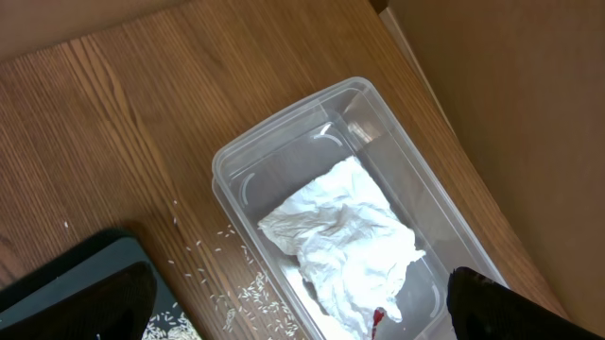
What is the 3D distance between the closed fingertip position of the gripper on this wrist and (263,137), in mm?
213

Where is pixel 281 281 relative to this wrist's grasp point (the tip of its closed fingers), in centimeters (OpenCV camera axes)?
(-2.5, 9.1, 25.2)

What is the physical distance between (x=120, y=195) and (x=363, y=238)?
0.274 metres

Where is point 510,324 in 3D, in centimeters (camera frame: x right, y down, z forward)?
(4.6, 3.4, 6.8)

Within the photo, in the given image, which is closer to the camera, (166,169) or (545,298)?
(166,169)

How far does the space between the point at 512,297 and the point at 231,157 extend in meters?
0.248

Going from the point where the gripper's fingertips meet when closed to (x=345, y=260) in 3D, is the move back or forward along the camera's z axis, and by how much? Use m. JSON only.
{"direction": "forward", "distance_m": 0.226}

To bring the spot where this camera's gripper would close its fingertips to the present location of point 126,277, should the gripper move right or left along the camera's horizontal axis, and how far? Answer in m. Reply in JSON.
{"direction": "left", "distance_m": 0.046}

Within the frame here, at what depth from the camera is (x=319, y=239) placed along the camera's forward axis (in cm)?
32.2

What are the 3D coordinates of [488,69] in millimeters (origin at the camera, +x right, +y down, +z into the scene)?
(245, -136, 405)

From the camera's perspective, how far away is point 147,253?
0.332m

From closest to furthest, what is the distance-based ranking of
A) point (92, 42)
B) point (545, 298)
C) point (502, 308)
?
point (502, 308) → point (92, 42) → point (545, 298)

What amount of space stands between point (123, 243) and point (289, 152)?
210mm

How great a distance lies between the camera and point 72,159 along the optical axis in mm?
335

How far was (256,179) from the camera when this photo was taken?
0.372 meters

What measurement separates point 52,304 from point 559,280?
2.034 feet

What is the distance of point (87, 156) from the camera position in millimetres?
339

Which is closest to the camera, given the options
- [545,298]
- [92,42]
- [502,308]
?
[502,308]

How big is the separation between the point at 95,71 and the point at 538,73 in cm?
51.8

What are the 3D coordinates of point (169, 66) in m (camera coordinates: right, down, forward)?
(-0.169, -0.132, 0.383)

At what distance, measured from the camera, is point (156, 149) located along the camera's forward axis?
0.358 metres

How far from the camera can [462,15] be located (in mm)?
409

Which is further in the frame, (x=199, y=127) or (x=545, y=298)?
(x=545, y=298)

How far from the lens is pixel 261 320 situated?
34.5 cm

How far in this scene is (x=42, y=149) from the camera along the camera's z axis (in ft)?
1.082

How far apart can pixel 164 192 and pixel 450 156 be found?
39.6 cm
